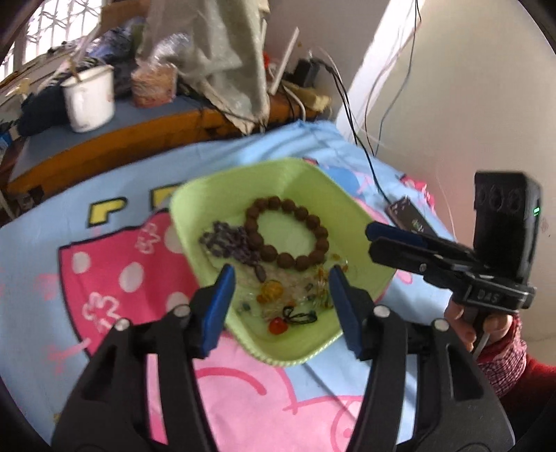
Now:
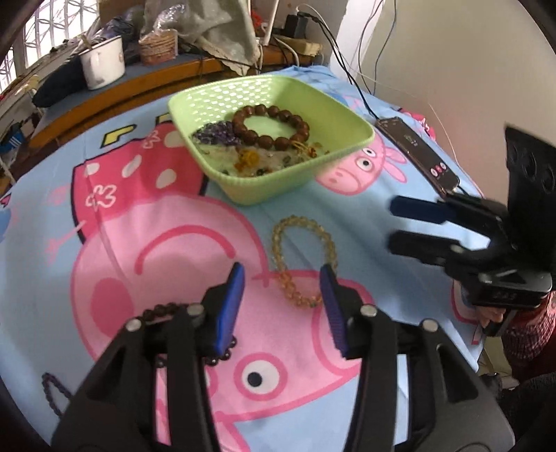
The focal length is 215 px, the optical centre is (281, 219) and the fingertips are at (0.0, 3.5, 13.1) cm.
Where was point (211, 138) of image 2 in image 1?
[223, 250]
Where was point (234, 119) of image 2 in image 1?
[247, 223]
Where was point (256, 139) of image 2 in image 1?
[276, 257]
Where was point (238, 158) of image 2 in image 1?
[260, 288]
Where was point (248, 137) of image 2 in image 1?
[267, 253]
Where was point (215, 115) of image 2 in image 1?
[223, 211]
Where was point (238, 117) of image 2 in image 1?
[252, 220]
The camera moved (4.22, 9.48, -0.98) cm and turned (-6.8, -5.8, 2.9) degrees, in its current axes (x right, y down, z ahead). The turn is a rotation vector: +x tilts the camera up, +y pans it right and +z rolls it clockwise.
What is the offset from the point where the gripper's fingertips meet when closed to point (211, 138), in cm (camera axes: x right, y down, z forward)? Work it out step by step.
In image 1: (223, 250)
Lens distortion: too large to triangulate
Depth by eye ≈ 21.0 cm
Right of the camera ≈ -7.5 cm
Down from the camera ≈ -8.7 cm
From the fingertips = (right, down, depth) - fingertips = (-7.5, -8.7, 21.0) - (0.0, 3.5, 13.1) = (-7.5, -12.2, 7.9) cm
Between the fingers? no
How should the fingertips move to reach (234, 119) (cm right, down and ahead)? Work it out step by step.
In image 1: (247, 223)
Lens distortion: too large to triangulate
Depth by eye ≈ 22.2 cm
Right of the camera ≈ -5.4 cm
Down from the camera ≈ -11.5 cm
From the fingertips = (right, down, depth) - fingertips = (-5.4, -11.5, 22.2) - (0.0, 3.5, 13.1) = (-5.4, -15.0, 9.1) cm
Between the fingers? no
